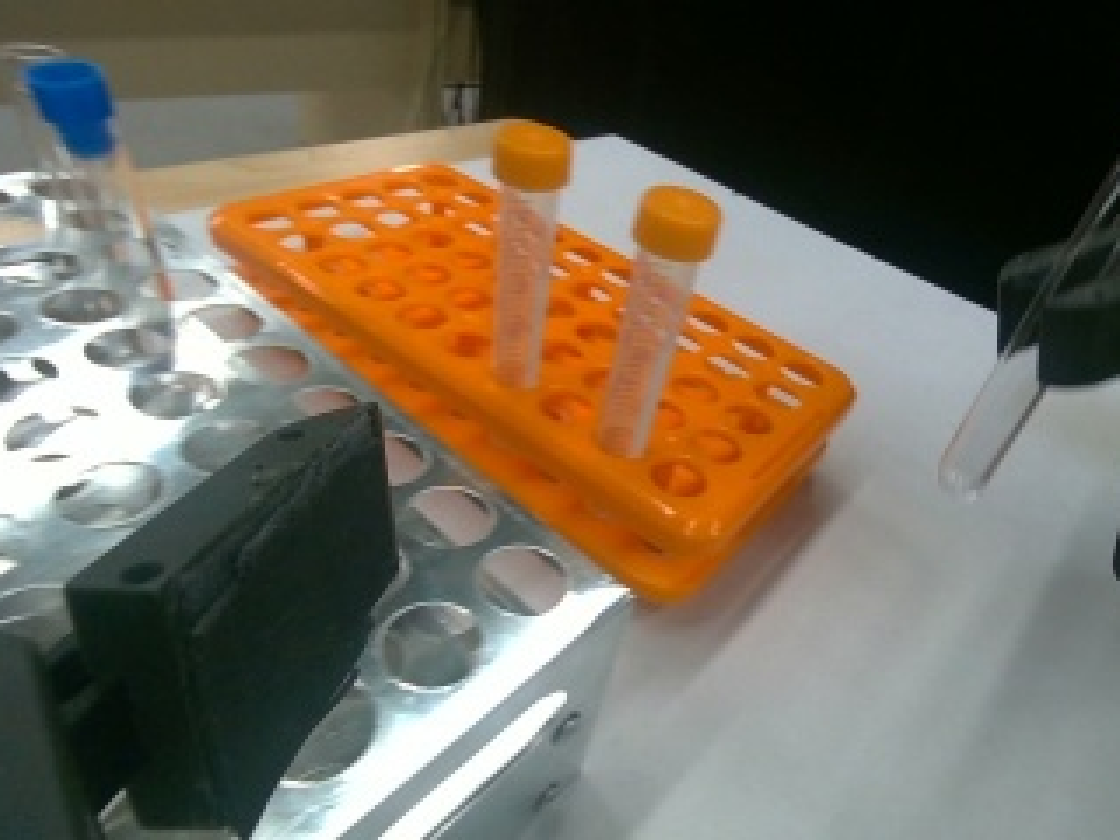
Question: what depth is the blue cap located at 71,89 at
In m, please. A rough figure will do.
Answer: Judging by eye, the blue cap located at 71,89 is 0.18 m from the camera.

Question: Quick one: is the blue cap located at 71,89 under 0.027 m wide?
Answer: Yes

Question: How much distance separates the camera from the orange-capped tube located at 677,222, in m? A rough figure will do.
Answer: The scene depth at the orange-capped tube located at 677,222 is 0.18 m.

Question: Can you measure the orange-capped tube located at 677,222 to the blue cap located at 71,89, in m? A rough figure will do.
Answer: distance from the orange-capped tube located at 677,222 to the blue cap located at 71,89 is roughly 0.15 m

